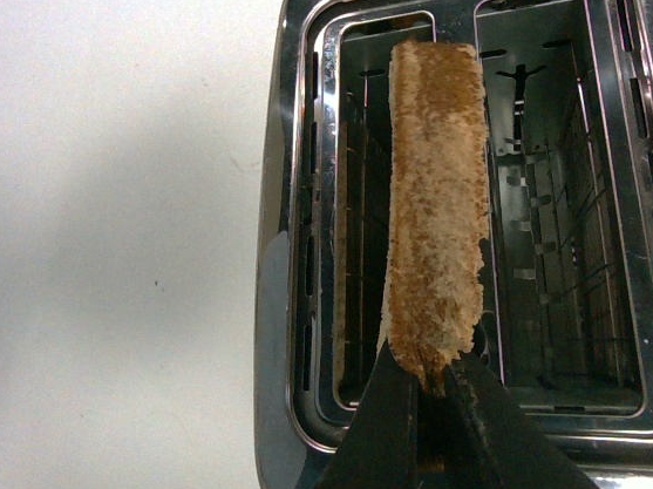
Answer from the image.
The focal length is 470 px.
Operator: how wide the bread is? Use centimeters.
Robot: 1.9 centimetres
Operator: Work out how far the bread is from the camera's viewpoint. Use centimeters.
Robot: 8.4 centimetres
